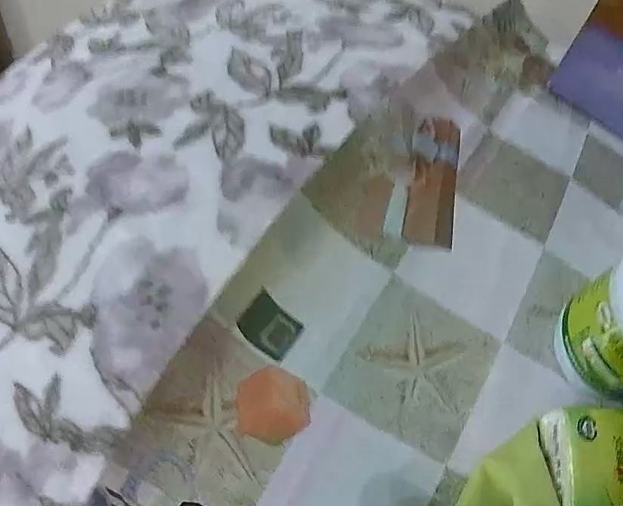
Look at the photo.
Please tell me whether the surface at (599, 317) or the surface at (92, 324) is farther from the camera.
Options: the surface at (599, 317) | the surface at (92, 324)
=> the surface at (92, 324)
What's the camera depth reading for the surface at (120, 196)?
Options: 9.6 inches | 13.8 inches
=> 9.6 inches
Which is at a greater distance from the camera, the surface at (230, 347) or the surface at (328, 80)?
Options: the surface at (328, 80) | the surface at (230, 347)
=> the surface at (328, 80)
